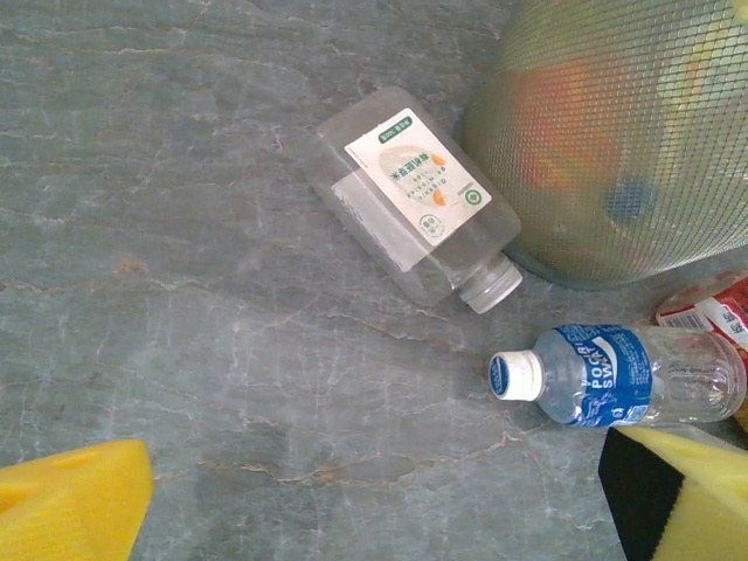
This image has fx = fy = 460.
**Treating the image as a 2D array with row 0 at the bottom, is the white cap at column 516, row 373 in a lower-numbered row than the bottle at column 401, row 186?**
yes

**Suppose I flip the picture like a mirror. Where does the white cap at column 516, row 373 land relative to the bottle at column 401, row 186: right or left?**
left

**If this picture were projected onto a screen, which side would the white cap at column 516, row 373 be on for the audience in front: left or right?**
right

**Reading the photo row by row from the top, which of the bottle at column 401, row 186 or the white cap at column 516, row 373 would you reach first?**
the bottle

